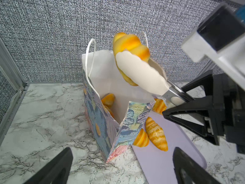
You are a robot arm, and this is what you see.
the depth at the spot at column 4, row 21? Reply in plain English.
The camera depth at the spot at column 4, row 21 is 36.9 cm.
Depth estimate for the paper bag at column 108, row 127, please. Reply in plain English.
The distance between the camera and the paper bag at column 108, row 127 comes out to 22.4 cm.
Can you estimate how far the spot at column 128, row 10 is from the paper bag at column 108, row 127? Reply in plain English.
Between the paper bag at column 108, row 127 and the spot at column 128, row 10, the distance is 45.8 cm.
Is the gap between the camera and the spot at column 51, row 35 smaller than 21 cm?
no
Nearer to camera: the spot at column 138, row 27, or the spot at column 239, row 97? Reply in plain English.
Of the spot at column 239, row 97 and the spot at column 138, row 27, the one nearer the lens is the spot at column 239, row 97.
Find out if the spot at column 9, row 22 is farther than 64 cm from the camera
no
